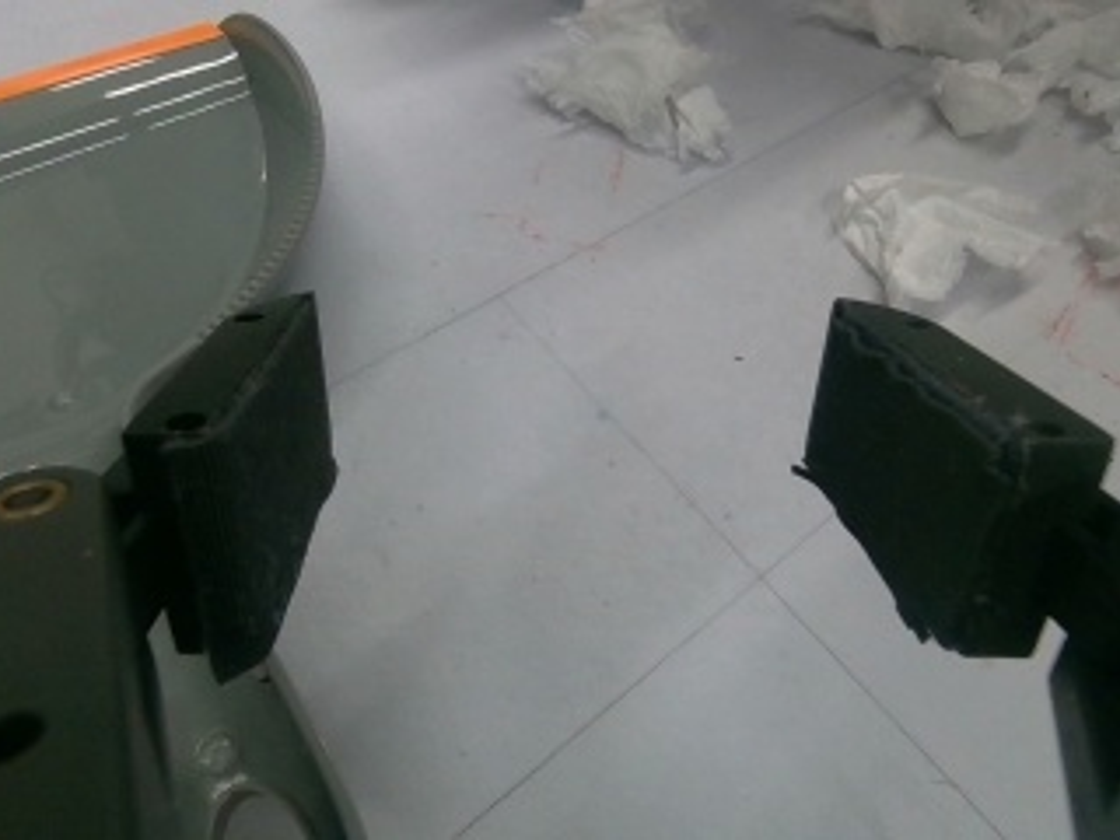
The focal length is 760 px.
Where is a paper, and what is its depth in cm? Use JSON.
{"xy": [915, 218], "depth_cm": 21.8}
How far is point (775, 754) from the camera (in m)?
0.145
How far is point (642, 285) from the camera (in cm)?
20.2
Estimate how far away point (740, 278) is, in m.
0.206
